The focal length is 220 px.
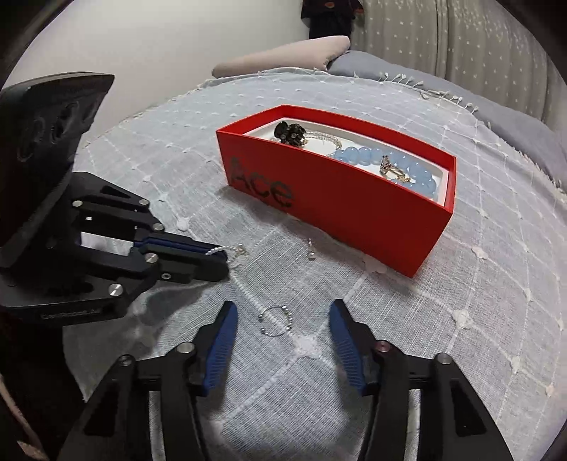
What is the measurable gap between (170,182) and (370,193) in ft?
0.710

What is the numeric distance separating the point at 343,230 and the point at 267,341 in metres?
0.084

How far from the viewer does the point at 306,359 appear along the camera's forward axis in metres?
0.101

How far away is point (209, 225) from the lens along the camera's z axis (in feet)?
0.552

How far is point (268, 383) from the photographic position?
9.4cm

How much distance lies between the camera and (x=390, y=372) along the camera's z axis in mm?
61

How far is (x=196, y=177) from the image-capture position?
0.711 feet

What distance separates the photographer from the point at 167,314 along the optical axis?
0.396 feet

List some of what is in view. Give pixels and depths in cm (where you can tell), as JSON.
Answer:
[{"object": "tiny pearl earring", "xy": [311, 250], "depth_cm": 14.6}, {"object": "blue bead bracelet", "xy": [361, 156]}]

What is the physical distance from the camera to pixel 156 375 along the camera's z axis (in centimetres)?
6.2

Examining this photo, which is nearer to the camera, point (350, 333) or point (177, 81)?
point (350, 333)

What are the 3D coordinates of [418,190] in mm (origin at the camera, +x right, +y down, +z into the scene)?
(87, -39, 120)

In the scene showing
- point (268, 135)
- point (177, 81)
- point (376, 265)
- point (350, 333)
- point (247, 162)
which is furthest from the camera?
point (177, 81)

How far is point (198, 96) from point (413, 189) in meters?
0.757

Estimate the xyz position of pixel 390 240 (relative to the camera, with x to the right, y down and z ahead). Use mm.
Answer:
(63, -6, 119)

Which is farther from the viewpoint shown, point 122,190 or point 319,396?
point 122,190

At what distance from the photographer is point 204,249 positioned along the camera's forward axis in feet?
0.416

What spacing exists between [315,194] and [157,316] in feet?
0.426
